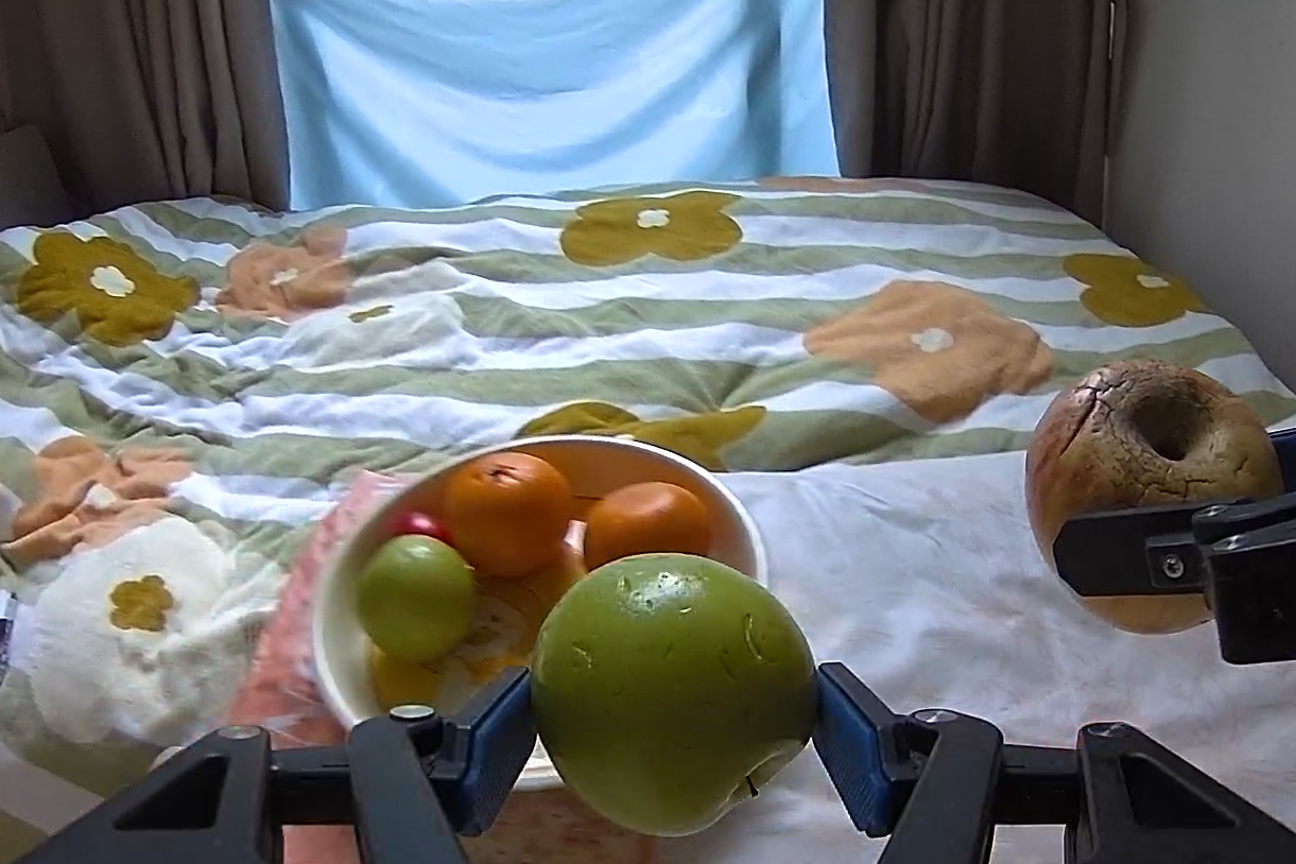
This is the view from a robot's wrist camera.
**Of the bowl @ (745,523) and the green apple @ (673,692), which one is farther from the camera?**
the bowl

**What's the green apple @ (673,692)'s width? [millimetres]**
48 mm

